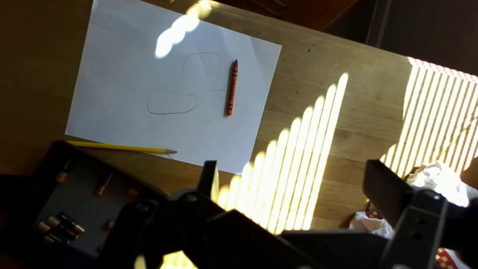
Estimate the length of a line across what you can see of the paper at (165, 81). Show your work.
Real size ~ 28.1 cm
Edge pixels: (80, 62), (264, 105)
Apparent size = sqrt((264 - 80)**2 + (105 - 62)**2) = 189 px
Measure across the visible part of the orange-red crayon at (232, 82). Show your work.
Real size ~ 8.7 cm
Edge pixels: (228, 115), (236, 59)
Apparent size = sqrt((236 - 228)**2 + (115 - 59)**2) = 57 px
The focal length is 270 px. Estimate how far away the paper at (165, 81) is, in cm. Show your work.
Depth = focal length * real size / apparent size = 270 * 28.1 / 189 = 40.1 cm
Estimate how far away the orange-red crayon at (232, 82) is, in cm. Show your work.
Depth = focal length * real size / apparent size = 270 * 8.7 / 57 = 41.2 cm
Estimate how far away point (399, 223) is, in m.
0.09
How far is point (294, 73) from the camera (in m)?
0.45
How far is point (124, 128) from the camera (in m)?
0.41
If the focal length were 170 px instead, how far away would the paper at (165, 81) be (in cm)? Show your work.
Depth = focal length * real size / apparent size = 170 * 28.1 / 189 = 25.3 cm
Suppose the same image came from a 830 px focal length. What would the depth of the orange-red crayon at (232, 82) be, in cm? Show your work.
Depth = focal length * real size / apparent size = 830 * 8.7 / 57 = 126.7 cm
